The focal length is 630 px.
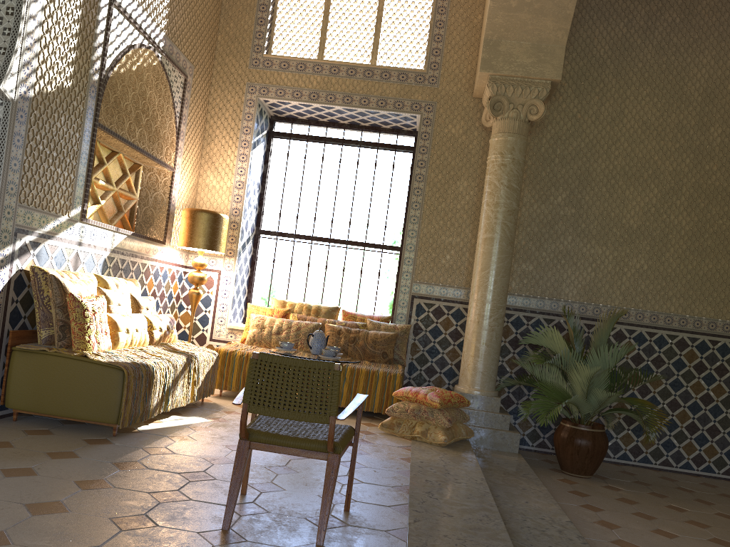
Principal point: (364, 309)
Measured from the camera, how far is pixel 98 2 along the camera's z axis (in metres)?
7.17

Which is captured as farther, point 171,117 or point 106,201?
point 171,117

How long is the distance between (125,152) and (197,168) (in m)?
2.19

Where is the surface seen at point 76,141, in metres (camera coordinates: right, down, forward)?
(-3.25, -1.89, 7.12)

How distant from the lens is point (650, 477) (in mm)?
9571

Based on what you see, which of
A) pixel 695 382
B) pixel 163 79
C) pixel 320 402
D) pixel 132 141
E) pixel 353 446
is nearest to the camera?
pixel 320 402

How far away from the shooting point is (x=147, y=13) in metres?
8.35

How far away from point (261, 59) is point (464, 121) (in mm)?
3649

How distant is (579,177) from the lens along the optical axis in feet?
34.1

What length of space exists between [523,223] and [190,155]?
221 inches

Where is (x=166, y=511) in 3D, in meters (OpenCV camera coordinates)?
(-1.39, 1.42, 4.42)

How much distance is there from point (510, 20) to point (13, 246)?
24.0ft

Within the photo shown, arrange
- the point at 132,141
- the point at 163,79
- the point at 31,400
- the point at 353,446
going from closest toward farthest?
the point at 353,446, the point at 31,400, the point at 132,141, the point at 163,79

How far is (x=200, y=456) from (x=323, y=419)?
7.57ft

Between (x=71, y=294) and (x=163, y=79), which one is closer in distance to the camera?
(x=71, y=294)

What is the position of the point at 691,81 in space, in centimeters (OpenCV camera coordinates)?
(530, -370, 1027)

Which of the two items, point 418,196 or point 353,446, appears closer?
point 353,446

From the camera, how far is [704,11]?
33.7ft

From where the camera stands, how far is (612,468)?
991cm

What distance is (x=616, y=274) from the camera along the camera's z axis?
10323 millimetres

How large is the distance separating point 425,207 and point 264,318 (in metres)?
3.26

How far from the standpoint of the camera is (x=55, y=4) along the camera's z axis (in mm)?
6410

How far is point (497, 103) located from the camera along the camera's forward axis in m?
9.56
